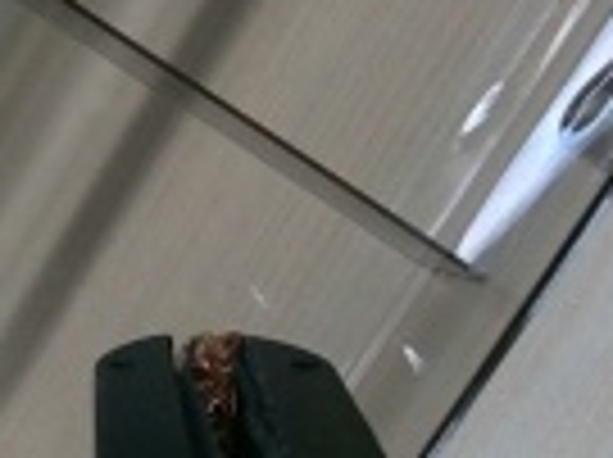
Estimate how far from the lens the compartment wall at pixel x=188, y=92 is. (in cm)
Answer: ~19.1 cm
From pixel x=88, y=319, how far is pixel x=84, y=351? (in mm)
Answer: ~6 mm
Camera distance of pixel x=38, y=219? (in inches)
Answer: ~7.3 in
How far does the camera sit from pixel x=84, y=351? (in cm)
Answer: ~18.9 cm
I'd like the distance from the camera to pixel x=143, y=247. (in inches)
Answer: ~7.5 in
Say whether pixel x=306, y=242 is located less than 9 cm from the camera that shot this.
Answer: No
